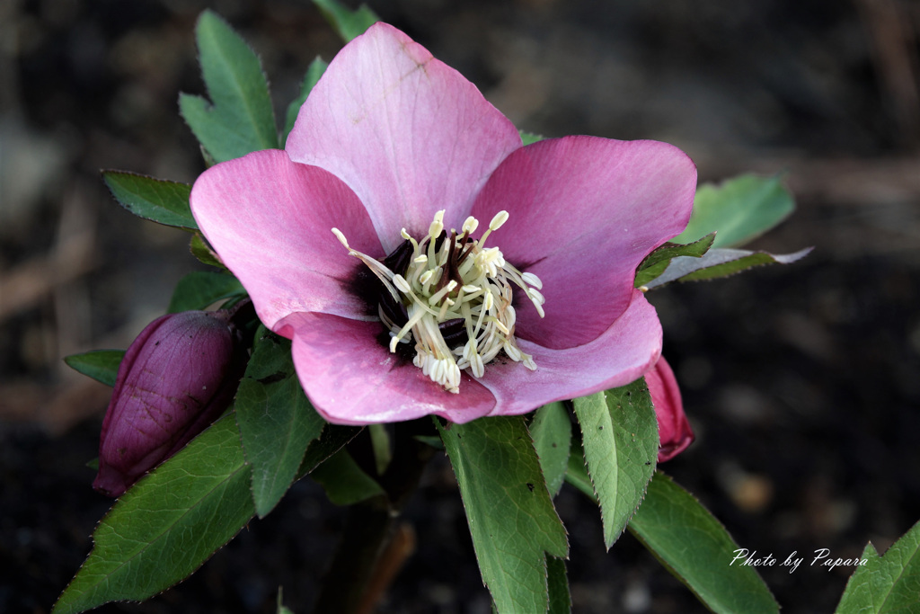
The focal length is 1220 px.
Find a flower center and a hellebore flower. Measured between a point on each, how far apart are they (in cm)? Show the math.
Flower center: pixel (452, 300), depth ≈ 17.0 cm
Hellebore flower: pixel (430, 255), depth ≈ 17.0 cm
Gap in the image plane ≈ 0.7 cm
Depth gap = 17.0 - 17.0 = 0.0 cm
Straight-line distance = √(gap in the image plane² + depth gap²) = √(0.7² + 0.0²) = 0.7 cm
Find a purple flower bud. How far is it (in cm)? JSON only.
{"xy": [168, 392], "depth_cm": 16.1}
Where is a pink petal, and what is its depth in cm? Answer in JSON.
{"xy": [401, 133], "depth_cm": 17.1}
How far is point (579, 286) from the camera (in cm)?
16.7
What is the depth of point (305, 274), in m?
0.161
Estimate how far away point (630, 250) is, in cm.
16.3
